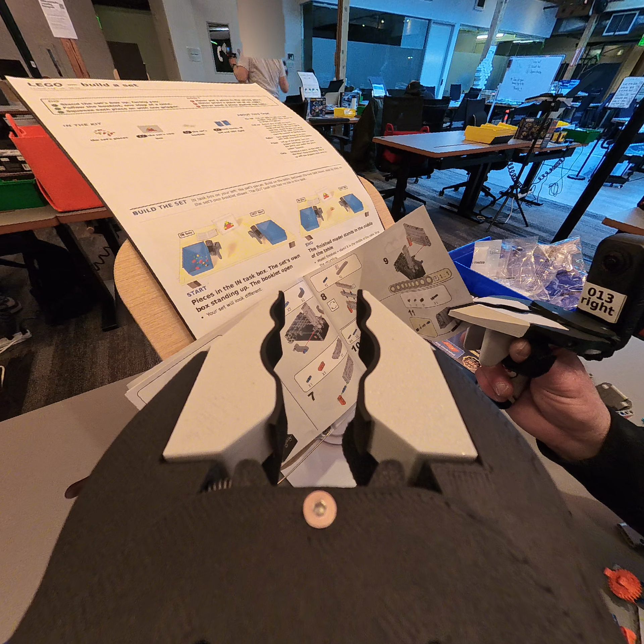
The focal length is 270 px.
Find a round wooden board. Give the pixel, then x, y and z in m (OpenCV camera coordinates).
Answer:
(146, 289), at (-0.133, -0.025, 0.205)

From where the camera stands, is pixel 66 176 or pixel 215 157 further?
pixel 66 176

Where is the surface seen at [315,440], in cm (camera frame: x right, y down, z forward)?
(-0.6, 10.9, 24.9)

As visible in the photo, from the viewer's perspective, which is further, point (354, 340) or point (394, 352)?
point (354, 340)

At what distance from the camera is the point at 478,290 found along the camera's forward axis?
618mm

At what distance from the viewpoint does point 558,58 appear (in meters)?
3.806

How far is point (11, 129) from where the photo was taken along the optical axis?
2.280 metres

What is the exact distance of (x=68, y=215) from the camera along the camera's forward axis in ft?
3.691

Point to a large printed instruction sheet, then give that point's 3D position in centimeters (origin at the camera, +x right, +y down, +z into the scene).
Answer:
(209,157), at (-11.4, -16.7, 27.3)

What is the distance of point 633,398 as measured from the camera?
489 millimetres

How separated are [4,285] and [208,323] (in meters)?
2.713

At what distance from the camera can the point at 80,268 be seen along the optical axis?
5.079 ft

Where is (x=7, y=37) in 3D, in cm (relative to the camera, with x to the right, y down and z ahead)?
(-459.9, -416.3, 394.8)

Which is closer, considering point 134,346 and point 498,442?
point 498,442

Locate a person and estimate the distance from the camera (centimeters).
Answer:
(261, 73), 289.6 centimeters

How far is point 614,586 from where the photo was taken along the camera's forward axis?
11.47 inches

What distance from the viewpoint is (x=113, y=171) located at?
22.3cm

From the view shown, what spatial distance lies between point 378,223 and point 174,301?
0.893 feet

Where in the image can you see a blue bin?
(481, 282)

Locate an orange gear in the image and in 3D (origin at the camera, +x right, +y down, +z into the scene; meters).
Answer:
(624, 585), at (0.321, 0.280, 0.287)

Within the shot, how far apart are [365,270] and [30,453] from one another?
535 millimetres

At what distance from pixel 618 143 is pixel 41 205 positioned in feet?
8.088
